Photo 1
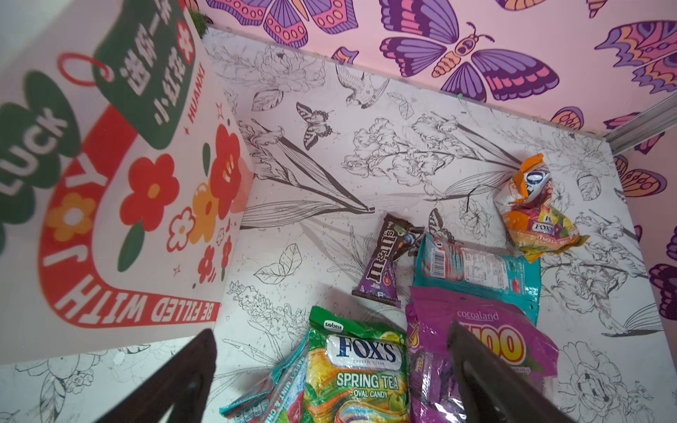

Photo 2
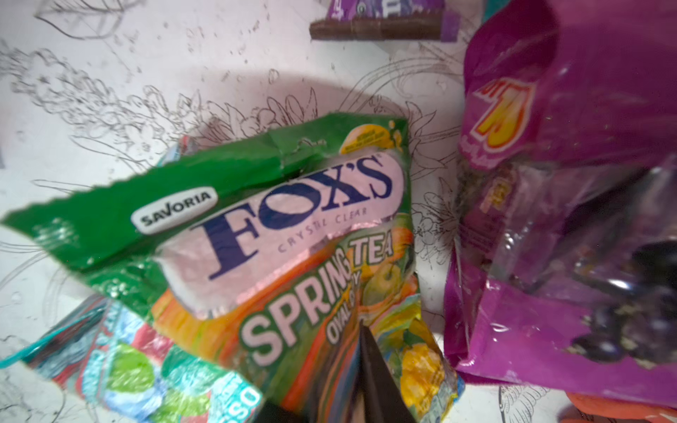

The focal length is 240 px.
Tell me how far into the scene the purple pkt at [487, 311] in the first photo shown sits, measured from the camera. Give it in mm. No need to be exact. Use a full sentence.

The camera depth at the purple pkt at [487, 311] in the first photo shown is 256 mm.

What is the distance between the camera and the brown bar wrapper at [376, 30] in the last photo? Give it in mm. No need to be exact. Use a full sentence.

From where the picture was taken, the brown bar wrapper at [376, 30] in the last photo is about 98 mm away.

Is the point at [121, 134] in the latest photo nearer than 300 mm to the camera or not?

yes

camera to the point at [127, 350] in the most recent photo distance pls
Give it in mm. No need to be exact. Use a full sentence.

The point at [127, 350] in the most recent photo is at a depth of 88 mm.

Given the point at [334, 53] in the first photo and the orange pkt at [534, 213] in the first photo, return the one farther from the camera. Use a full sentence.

For the point at [334, 53] in the first photo versus the orange pkt at [534, 213] in the first photo, the deeper object is the point at [334, 53] in the first photo.

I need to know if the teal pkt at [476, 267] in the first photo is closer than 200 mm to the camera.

no

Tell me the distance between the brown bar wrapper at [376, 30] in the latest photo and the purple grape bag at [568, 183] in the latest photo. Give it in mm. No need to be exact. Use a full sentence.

Measured point to point, the brown bar wrapper at [376, 30] in the latest photo and the purple grape bag at [568, 183] in the latest photo are 87 mm apart.

